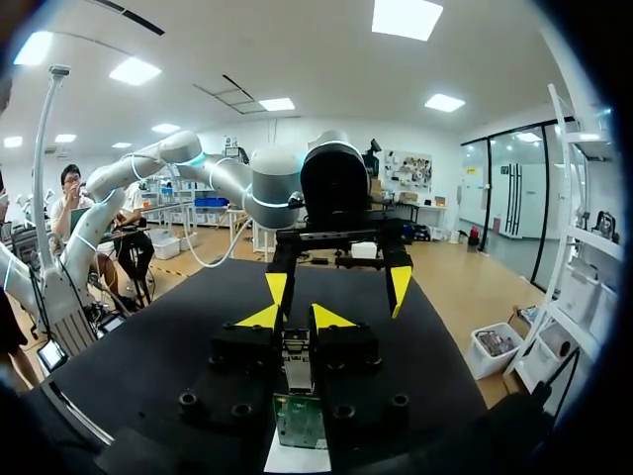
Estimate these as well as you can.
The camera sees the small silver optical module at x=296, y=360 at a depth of 0.10 m.
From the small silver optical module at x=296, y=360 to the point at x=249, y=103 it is 3.90 m.
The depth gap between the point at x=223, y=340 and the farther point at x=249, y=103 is 3.04 m.
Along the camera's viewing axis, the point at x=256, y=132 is 4.02 m out.
